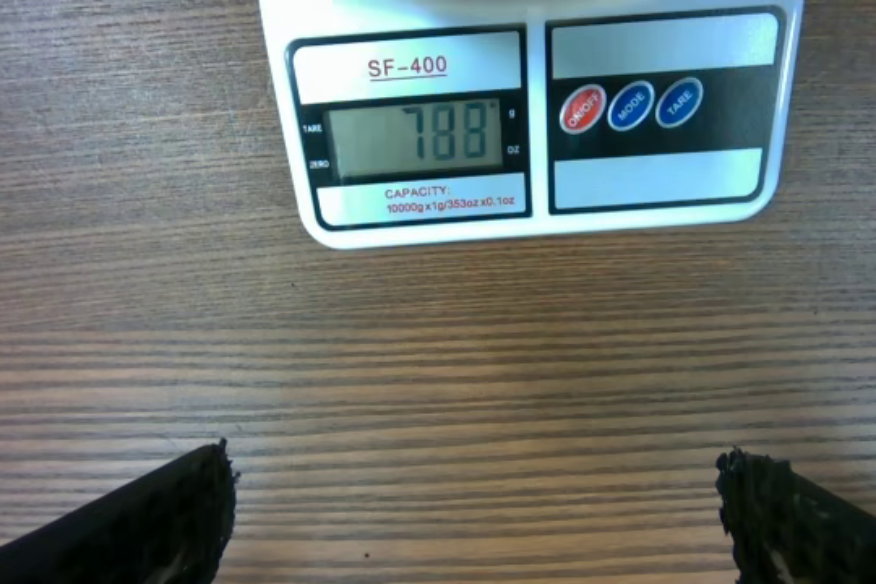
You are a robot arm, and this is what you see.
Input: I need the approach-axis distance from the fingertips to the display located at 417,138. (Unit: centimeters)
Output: About 9.1cm, forward only.
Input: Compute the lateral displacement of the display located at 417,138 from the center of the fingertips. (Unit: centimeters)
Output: Roughly 2.1cm to the left for the display located at 417,138.
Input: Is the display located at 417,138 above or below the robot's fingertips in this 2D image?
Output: In the 2D image, the display located at 417,138 is above the robot's fingertips.
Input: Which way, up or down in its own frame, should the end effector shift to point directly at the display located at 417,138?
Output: For pointing at the display located at 417,138, the required vertical shift in the gripper's own frame is up.
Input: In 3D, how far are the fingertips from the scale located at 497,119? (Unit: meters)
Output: It's 0.104m.
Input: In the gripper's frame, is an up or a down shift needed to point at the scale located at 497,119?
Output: To aim directly at the scale located at 497,119, the end effector must shift, in its own frame, up.
